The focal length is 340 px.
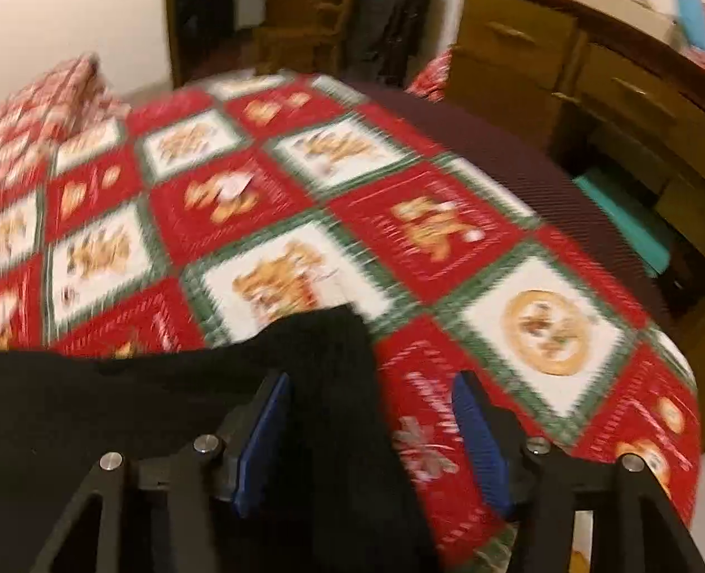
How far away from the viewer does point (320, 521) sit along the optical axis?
0.335ft

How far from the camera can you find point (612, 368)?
14.8 centimetres

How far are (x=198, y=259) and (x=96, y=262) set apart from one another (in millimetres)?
78

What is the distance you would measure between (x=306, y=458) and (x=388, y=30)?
1.59m

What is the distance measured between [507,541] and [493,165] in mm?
271

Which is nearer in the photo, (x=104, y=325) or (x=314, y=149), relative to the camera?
(x=104, y=325)

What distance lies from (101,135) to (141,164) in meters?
0.11

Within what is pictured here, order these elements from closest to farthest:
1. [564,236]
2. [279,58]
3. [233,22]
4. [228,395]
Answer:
[228,395], [564,236], [279,58], [233,22]

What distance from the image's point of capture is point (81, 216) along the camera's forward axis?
0.665 feet

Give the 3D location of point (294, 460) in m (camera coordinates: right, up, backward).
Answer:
(-0.023, -0.066, -0.117)

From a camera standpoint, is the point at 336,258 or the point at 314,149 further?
the point at 314,149

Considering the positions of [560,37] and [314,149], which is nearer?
[314,149]

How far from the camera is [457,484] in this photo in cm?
11.7

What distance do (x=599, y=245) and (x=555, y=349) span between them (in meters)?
0.12

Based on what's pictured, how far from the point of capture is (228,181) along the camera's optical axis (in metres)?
0.23

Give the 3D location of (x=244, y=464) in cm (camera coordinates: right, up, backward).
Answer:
(-2.6, -4.2, -7.1)

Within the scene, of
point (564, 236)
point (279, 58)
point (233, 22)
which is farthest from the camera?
point (233, 22)

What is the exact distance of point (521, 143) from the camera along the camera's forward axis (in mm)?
300

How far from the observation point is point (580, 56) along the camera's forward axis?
43.9cm

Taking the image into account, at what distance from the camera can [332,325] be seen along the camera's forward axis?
0.521 feet

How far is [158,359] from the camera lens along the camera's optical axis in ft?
0.46

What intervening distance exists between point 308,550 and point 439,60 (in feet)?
4.02

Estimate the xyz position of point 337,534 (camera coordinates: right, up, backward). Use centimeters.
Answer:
(-0.6, -8.8, -9.9)
